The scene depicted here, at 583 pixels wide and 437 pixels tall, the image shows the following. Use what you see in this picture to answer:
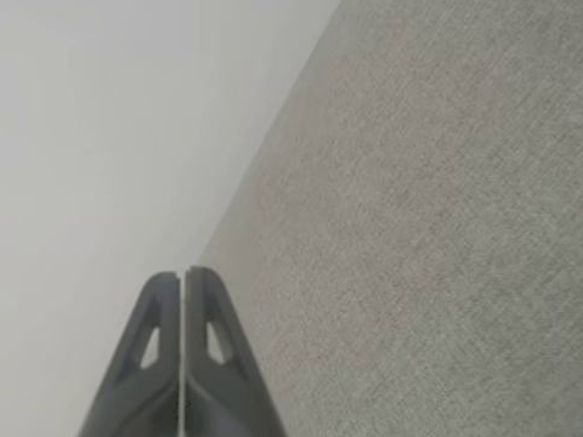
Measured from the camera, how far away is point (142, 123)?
599 millimetres

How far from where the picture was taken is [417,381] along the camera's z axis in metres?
0.221

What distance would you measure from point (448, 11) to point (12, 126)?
0.429 meters

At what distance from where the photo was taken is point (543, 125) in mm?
207

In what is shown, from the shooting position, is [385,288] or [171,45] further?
[171,45]

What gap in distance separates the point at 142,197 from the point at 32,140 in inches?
5.49

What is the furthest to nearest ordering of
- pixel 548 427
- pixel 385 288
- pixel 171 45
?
pixel 171 45
pixel 385 288
pixel 548 427

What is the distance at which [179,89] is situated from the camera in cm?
59.1

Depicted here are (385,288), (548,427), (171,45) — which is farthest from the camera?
(171,45)

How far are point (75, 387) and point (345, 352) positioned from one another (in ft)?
1.979

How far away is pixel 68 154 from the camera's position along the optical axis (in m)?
0.577

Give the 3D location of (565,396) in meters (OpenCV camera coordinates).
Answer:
(0.071, 0.047, 0.178)

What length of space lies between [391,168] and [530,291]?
0.090 meters

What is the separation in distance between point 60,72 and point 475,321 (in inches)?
18.13

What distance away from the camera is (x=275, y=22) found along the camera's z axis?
58.4cm

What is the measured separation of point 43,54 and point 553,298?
48.2 centimetres

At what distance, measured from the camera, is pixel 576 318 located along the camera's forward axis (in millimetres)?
181

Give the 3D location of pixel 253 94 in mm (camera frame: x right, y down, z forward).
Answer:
(-40, -128, 620)

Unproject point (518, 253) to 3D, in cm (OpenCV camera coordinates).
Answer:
(6.8, 1.0, 20.2)

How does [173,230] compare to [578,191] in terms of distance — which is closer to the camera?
[578,191]

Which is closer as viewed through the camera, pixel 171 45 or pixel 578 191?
pixel 578 191

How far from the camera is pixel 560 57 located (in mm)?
210

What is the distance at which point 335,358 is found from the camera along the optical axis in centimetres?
26.2
